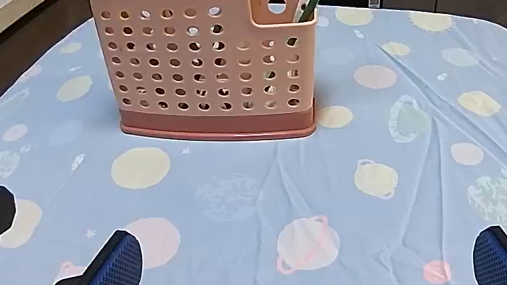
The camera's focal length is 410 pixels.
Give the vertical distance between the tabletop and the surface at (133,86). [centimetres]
Approximately 4.8 centimetres
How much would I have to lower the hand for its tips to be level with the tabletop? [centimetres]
Approximately 12.1 centimetres
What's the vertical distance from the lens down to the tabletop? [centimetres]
Approximately 22.8 centimetres
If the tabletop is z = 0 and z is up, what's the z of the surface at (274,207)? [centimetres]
Approximately 0.0 centimetres
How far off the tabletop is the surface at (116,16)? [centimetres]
Approximately 11.5 centimetres
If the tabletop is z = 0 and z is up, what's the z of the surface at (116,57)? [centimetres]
Approximately 7.7 centimetres
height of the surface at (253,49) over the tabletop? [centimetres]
Approximately 8.4 centimetres
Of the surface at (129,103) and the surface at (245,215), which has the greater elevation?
The surface at (129,103)
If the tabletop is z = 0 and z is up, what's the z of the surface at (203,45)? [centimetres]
Approximately 8.9 centimetres
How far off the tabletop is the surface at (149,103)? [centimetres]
Approximately 3.2 centimetres
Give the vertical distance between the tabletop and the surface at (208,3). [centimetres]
Approximately 12.3 centimetres
